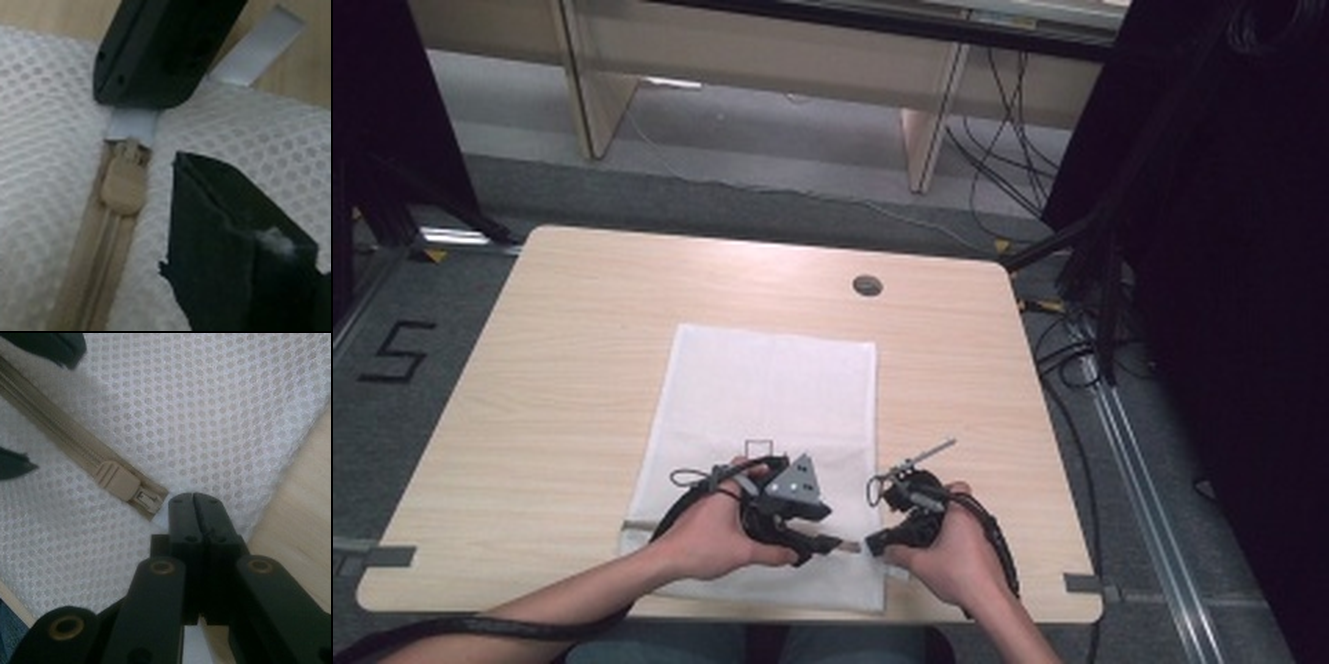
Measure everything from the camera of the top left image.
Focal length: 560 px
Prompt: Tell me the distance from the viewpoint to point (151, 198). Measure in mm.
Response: 144 millimetres

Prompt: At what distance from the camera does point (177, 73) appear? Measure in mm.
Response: 144 millimetres

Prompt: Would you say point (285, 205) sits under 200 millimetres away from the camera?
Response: Yes

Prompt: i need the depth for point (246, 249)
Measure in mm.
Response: 75 millimetres

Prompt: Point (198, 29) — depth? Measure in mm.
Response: 137 millimetres

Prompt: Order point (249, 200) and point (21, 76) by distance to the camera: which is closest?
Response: Point (249, 200)

